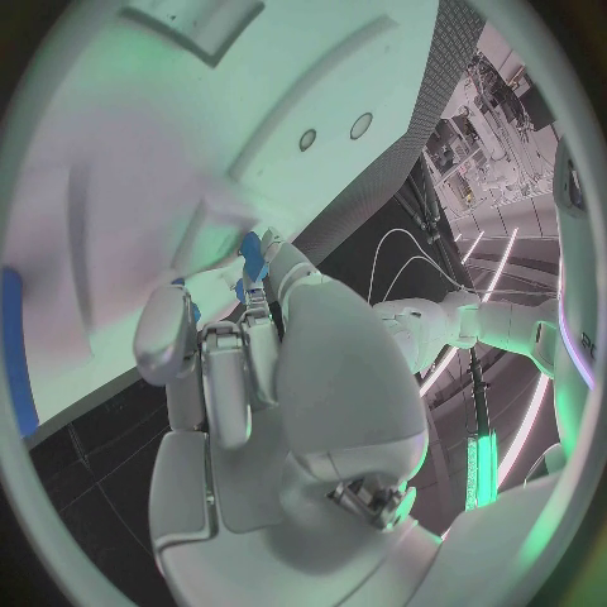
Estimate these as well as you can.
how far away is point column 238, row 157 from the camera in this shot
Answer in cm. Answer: It's roughly 7.3 centimeters from the lens.
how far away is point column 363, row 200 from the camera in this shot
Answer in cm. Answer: It's roughly 30.6 centimeters from the lens.
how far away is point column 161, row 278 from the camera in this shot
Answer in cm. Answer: It's roughly 9.9 centimeters from the lens.
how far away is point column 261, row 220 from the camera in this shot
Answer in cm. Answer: It's roughly 13.0 centimeters from the lens.
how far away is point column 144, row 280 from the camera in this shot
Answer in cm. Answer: It's roughly 8.4 centimeters from the lens.
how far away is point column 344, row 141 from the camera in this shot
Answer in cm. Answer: It's roughly 10.5 centimeters from the lens.
